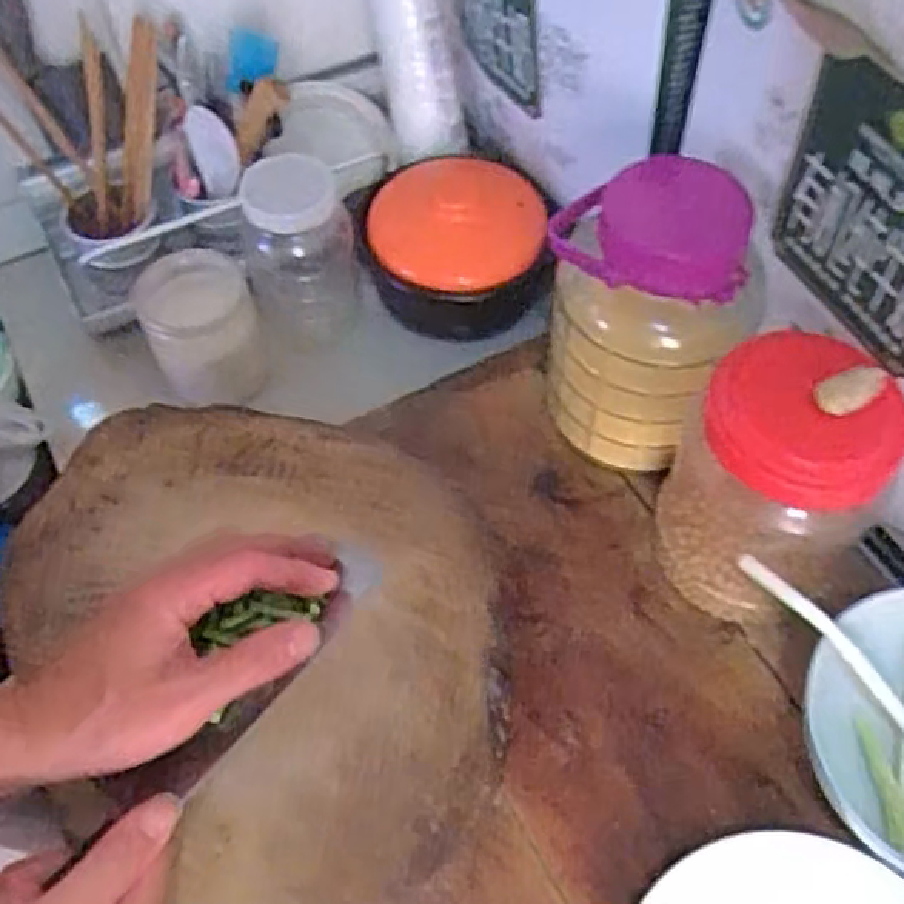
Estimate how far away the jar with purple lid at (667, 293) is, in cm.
65.1
